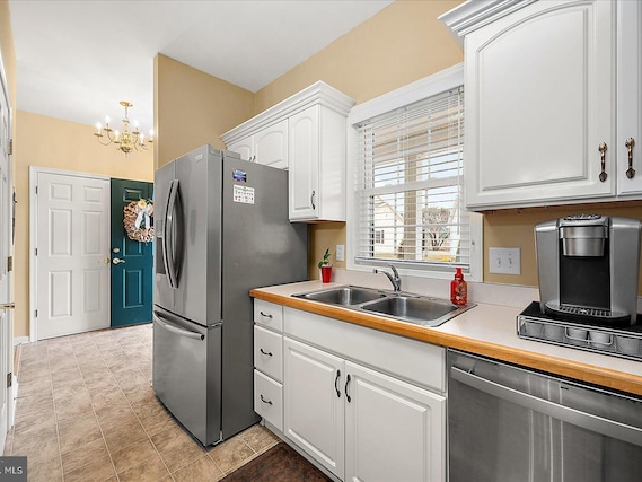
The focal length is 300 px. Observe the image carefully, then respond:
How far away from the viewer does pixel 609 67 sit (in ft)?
3.54

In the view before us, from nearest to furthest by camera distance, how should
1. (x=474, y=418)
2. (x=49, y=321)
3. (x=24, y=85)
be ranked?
(x=474, y=418) < (x=24, y=85) < (x=49, y=321)

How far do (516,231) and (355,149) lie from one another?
1194mm

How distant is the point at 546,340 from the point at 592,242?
41 centimetres

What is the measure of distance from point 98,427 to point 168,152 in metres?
2.11

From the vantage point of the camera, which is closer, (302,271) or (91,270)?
(302,271)

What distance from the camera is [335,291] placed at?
2.03m

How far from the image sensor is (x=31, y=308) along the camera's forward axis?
356cm

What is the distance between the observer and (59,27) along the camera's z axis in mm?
2261

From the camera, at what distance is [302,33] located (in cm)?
239

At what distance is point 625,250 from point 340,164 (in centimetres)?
160

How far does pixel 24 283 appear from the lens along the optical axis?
3.55m

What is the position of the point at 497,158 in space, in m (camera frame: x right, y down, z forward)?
(0.75, -0.35, 1.32)

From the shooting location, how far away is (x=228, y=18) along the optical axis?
7.29 feet

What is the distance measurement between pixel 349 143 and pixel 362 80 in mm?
474

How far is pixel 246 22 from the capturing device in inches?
89.2

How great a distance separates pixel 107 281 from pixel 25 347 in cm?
109

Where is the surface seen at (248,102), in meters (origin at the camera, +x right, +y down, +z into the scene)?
(-0.79, -1.50, 3.26)

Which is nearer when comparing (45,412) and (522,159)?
(522,159)

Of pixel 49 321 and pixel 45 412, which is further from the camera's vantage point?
pixel 49 321

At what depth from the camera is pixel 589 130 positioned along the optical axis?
3.67ft

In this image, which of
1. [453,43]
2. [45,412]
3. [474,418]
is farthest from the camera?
[45,412]

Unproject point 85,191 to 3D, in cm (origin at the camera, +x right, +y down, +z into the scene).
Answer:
(-321, -68, 401)
